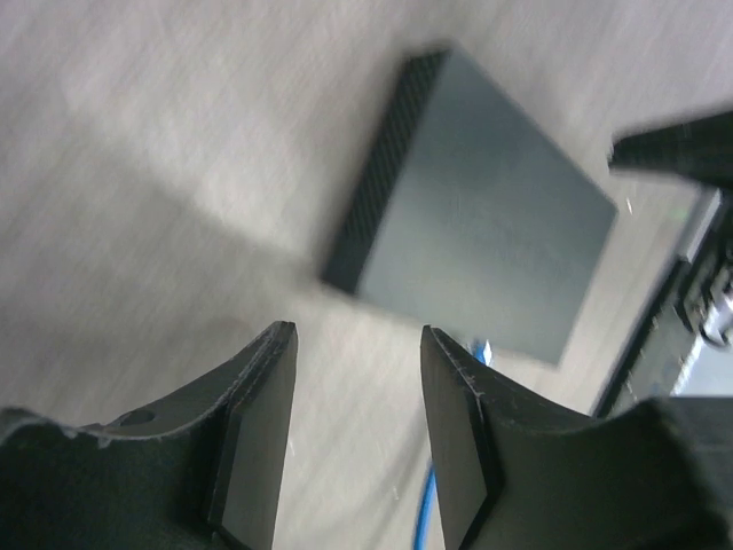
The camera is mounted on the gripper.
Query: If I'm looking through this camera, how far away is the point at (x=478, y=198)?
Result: approx. 18.5 centimetres
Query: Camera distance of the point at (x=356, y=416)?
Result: approx. 20.6 centimetres
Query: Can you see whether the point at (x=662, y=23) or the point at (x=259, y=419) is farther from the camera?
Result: the point at (x=662, y=23)
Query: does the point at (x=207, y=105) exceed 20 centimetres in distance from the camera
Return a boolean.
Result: false
